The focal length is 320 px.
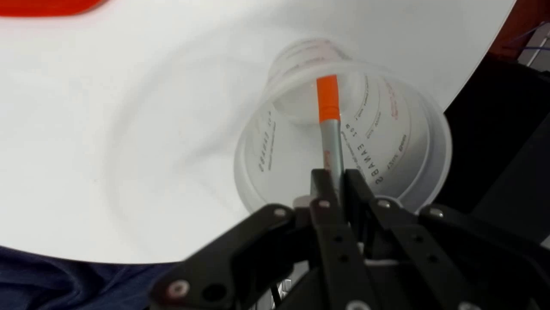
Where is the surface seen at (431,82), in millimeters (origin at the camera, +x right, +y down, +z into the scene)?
(114, -54, 234)

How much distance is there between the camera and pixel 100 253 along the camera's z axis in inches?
12.67

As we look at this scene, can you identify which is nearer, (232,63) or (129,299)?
(232,63)

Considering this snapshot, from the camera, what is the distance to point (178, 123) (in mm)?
245

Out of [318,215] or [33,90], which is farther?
[33,90]

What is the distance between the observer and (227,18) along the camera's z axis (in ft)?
0.675

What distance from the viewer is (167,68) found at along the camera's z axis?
8.73 inches

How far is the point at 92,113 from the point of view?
0.238 meters

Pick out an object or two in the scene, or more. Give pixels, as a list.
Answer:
- clear cup (442, 142)

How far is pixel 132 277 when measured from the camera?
0.522 m

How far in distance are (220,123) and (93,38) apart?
10.0 centimetres

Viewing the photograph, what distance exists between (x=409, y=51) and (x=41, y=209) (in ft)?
1.106

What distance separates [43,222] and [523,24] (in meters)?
1.123

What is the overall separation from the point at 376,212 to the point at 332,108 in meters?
0.066

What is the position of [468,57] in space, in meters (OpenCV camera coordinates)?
(0.136, -0.070, 0.225)

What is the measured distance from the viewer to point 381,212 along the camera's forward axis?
0.400 ft

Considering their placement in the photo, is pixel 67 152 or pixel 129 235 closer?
pixel 67 152

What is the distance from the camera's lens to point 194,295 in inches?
3.23
